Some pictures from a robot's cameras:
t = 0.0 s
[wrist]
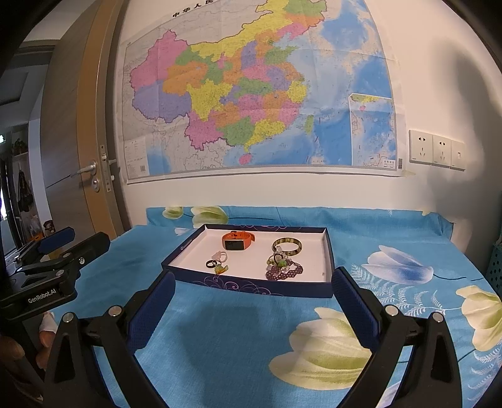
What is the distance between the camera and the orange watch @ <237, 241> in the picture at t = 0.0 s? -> 15.7 inches
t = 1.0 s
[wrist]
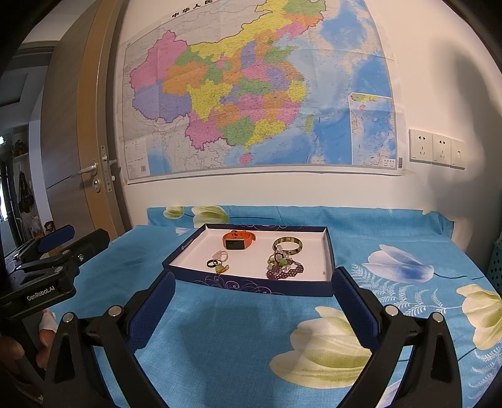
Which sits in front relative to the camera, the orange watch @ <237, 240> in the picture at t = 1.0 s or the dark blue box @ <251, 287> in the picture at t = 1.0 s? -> the dark blue box
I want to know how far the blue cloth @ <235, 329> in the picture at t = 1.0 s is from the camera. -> 8.7 inches
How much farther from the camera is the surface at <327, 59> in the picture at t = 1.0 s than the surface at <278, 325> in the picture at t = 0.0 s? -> 4.6 inches
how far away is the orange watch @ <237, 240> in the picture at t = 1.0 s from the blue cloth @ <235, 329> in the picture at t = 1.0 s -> 8.1 inches
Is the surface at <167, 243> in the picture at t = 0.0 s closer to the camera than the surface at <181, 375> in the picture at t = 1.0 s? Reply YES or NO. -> NO
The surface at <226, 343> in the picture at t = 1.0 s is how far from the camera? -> 7.8 inches
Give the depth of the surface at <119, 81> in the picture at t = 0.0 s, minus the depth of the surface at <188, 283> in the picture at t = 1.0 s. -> 7.1 inches
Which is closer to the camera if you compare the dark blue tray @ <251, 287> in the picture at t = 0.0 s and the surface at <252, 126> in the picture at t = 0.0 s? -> the dark blue tray @ <251, 287> in the picture at t = 0.0 s
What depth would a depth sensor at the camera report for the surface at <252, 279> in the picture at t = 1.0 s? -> 10.8 inches
